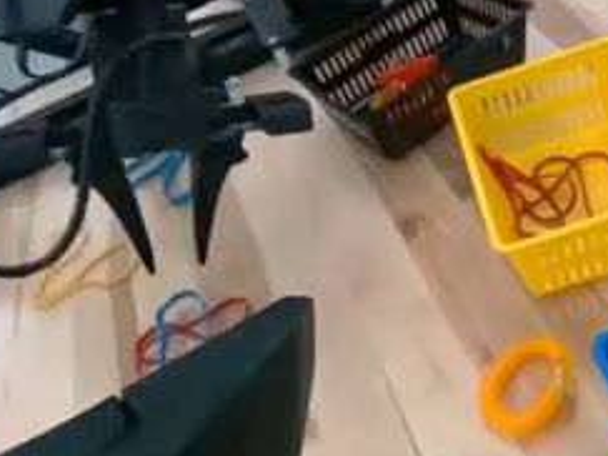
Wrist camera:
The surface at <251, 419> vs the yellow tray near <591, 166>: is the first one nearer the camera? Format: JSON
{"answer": true}
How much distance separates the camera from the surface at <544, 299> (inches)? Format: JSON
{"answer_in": 17.1}
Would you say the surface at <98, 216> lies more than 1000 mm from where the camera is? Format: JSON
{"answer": false}
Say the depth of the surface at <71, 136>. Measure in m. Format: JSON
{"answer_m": 0.485}
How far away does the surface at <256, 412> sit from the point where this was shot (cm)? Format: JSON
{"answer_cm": 8.5}
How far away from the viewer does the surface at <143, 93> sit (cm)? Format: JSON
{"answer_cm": 44.5}
